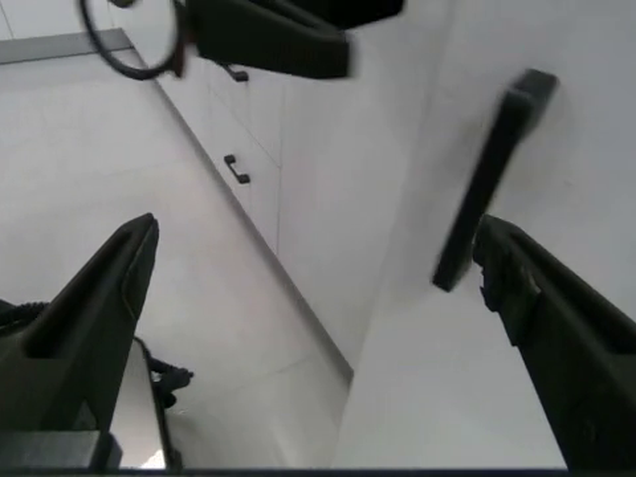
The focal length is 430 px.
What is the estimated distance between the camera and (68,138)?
1.349 meters

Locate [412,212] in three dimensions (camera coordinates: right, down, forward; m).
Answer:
(0.100, -0.027, 0.471)

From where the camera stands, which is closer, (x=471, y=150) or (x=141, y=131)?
(x=471, y=150)

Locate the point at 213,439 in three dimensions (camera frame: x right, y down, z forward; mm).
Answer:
(-170, 325, 686)

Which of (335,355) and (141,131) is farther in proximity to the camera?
(141,131)

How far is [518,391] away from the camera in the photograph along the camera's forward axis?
39.8 centimetres

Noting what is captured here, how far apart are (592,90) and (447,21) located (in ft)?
0.445

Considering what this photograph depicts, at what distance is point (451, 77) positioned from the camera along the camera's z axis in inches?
14.40

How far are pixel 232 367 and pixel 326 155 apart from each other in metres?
0.428

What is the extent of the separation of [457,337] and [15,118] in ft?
5.444

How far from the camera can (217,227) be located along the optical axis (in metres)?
1.053

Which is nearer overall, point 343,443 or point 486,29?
point 486,29

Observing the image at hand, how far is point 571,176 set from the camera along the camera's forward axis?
29.6cm

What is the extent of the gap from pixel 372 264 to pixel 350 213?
7.5cm

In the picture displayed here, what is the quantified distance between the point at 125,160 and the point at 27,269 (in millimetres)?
444

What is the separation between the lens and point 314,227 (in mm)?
698

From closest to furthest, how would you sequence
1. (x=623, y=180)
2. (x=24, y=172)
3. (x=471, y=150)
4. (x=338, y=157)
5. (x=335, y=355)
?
(x=623, y=180)
(x=471, y=150)
(x=338, y=157)
(x=335, y=355)
(x=24, y=172)

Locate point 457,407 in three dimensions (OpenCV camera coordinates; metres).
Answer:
(0.154, 0.188, 0.491)

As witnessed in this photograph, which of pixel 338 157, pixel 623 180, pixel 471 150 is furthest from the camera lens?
pixel 338 157

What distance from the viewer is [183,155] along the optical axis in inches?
50.19

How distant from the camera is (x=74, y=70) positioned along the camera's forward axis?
1.730 m

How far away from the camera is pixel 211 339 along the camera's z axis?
2.700 ft

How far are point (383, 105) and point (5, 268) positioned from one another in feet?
3.143
